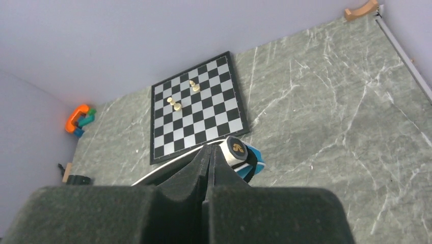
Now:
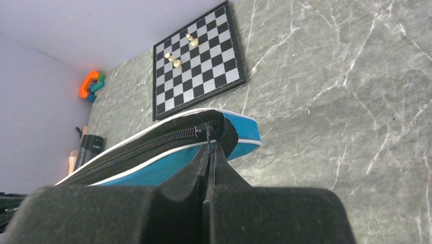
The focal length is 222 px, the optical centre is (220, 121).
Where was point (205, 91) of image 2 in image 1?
[207, 139]
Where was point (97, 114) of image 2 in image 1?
[83, 150]
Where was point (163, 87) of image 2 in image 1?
[162, 130]
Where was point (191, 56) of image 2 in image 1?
[193, 101]
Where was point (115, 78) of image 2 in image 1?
[107, 113]
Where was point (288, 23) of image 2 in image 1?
[288, 79]
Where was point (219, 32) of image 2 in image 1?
[221, 81]
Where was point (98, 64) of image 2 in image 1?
[89, 98]
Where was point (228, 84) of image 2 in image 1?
[232, 134]
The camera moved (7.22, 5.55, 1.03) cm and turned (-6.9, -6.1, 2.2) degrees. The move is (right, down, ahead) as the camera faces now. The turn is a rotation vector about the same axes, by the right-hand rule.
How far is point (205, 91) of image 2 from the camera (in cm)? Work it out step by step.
Same point in image 1: (207, 139)
Lens distortion: small
Corrected for the turn = (207, 139) rotated by (6.9, 6.1, -2.2) degrees = (231, 112)
Disparity in x = 231 − 205 = 26 px
Pixels from centre = 231 − 220 = 11 px
Depth = (focal length × move right − pixels from centre × move ahead) / disparity = (222 × 7.22 − 11 × 1.03) / 26 = (1602.84 − 11.33) / 26 = 1591.51 / 26 = 61.2 cm
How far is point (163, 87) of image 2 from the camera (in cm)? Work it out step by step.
Same point in image 1: (162, 130)
Lens distortion: small
Corrected for the turn = (162, 130) rotated by (6.9, 6.1, -2.2) degrees = (186, 105)
Disparity in x = 186 − 163 = 23 px
Pixels from centre = 186 − 220 = -34 px
Depth = (focal length × move right − pixels from centre × move ahead) / disparity = (222 × 7.22 − (-34) × 1.03) / 23 = (1602.84 − (-35.02)) / 23 = 1637.86 / 23 = 71.2 cm
